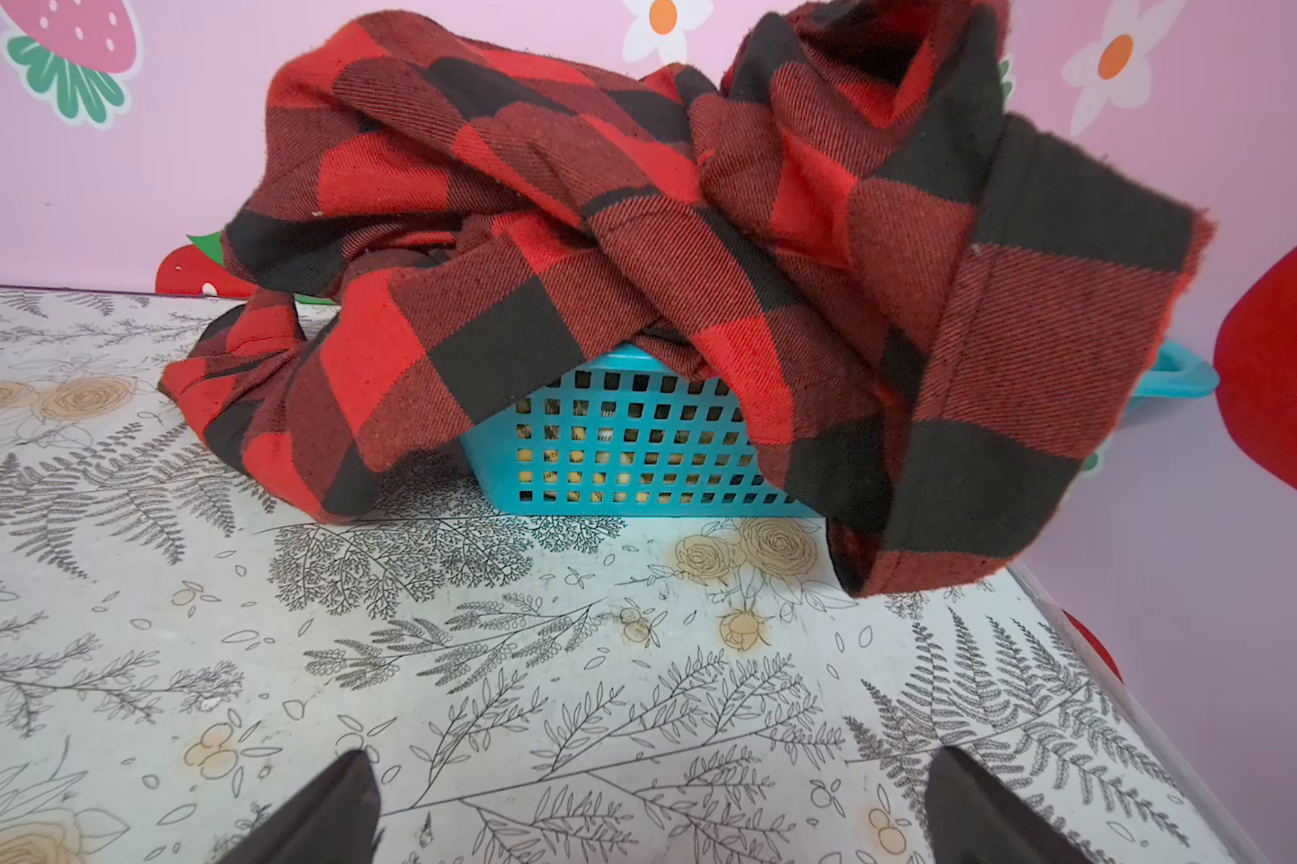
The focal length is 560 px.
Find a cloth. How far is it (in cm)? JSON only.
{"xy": [913, 274], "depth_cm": 11.9}
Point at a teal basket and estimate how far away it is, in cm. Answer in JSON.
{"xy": [630, 440], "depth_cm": 23.4}
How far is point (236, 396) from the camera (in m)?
0.24
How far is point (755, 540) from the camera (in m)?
0.28
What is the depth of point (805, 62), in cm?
14.5
